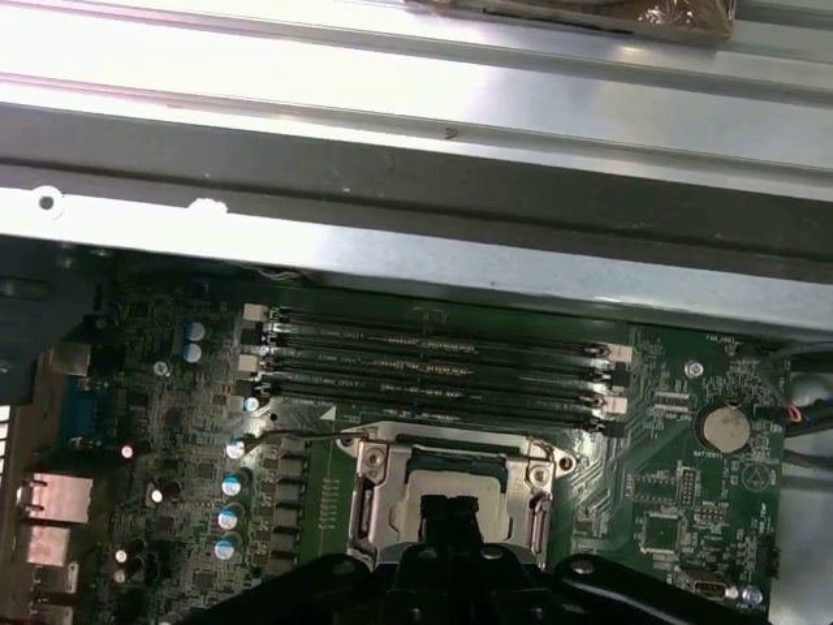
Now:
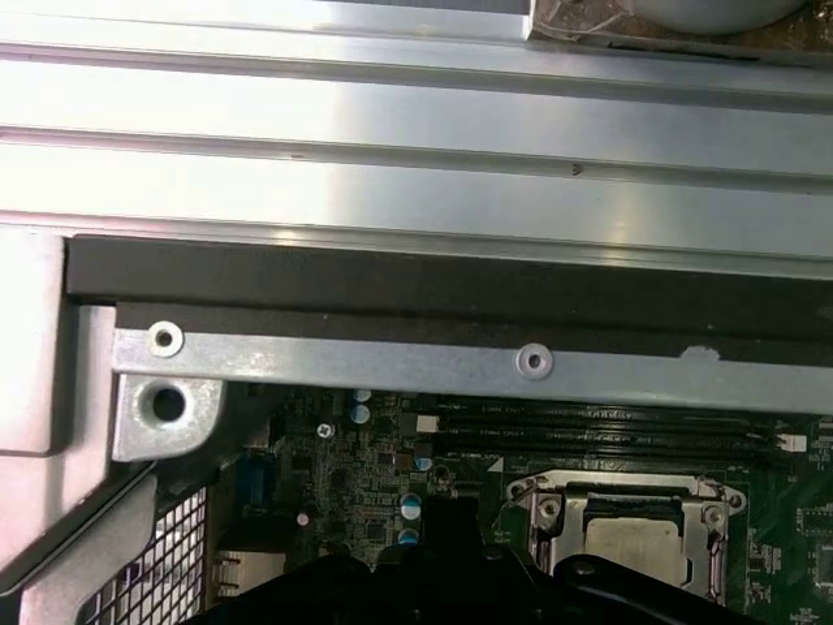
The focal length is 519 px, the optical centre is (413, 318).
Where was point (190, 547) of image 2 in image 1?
out of view
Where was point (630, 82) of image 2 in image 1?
[504, 49]
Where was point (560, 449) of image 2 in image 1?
[393, 401]
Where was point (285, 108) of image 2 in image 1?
[159, 57]
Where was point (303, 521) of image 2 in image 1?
[128, 453]
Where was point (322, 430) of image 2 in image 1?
[158, 368]
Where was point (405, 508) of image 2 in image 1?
[230, 448]
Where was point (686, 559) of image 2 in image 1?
[508, 516]
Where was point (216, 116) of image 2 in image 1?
[90, 60]
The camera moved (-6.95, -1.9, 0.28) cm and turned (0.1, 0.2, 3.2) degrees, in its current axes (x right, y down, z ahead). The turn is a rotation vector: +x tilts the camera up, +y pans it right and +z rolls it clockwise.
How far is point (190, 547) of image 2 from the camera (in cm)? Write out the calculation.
Same point in image 1: out of view, so can't triangulate
Depth ≈ 16.7 cm
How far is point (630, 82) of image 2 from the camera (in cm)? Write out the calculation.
Same point in image 1: (504, 49)
Lens distortion: small
Without the rotation = (504, 49) rotated by (-0.1, -0.2, -3.2) degrees = (487, 46)
Shift in x = 487 - 630 = -143 px
Pixels from centre = 487 - 413 = 74 px
Depth = (focal length × move right - pixels from centre × move ahead) / shift = (519 × (-6.95) - 74 × 0.28) / (-143) = (-3607.05 - 20.72) / (-143) = -3627.77 / (-143) = 25.4 cm
